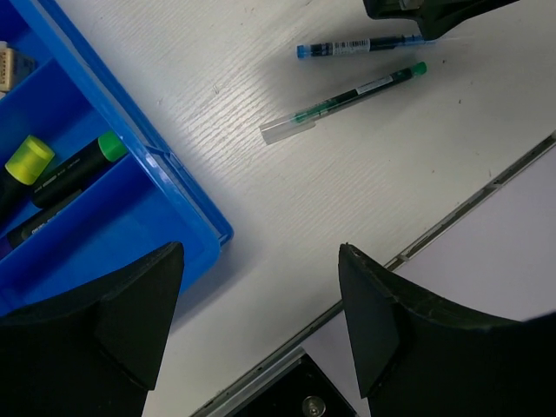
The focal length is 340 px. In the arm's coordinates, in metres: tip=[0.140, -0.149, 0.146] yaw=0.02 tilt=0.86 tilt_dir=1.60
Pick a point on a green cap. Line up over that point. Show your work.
Green cap: pixel (110, 145)
Where the gripper would land: (267, 227)
Gap right in the picture ≈ -0.122 m
Gap up in the picture ≈ 0.065 m
Picture right, in the arm's axes = (cos(yaw), sin(yaw)) = (cos(0.02), sin(0.02)) = (1.000, 0.020)
Picture up, in the arm's axes = (-sin(yaw), cos(yaw)) = (-0.020, 1.000)
Move = gap right · picture right + gap up · picture up = -0.122 · (1.000, 0.020) + 0.065 · (-0.020, 1.000) = (-0.123, 0.063) m
New position = tip + move = (0.140, -0.149) + (-0.123, 0.063) = (0.017, -0.086) m
Distance to move = √((-0.123)² + 0.063²) = 0.138 m
Already lined up (within 0.02 m)? 0.138 ≥ 0.02, so no
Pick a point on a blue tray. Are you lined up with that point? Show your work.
Blue tray: pixel (148, 203)
Where the gripper would land: (267, 227)
Gap right in the picture ≈ -0.101 m
Gap up in the picture ≈ 0.020 m
Picture right, in the arm's axes = (cos(yaw), sin(yaw)) = (cos(0.02), sin(0.02)) = (1.000, 0.020)
Picture up, in the arm's axes = (-sin(yaw), cos(yaw)) = (-0.020, 1.000)
Move = gap right · picture right + gap up · picture up = -0.101 · (1.000, 0.020) + 0.020 · (-0.020, 1.000) = (-0.101, 0.018) m
New position = tip + move = (0.140, -0.149) + (-0.101, 0.018) = (0.039, -0.131) m
Distance to move = √((-0.101)² + 0.018²) = 0.103 m
Lined up (within 0.02 m)? 0.103 ≥ 0.02, so no
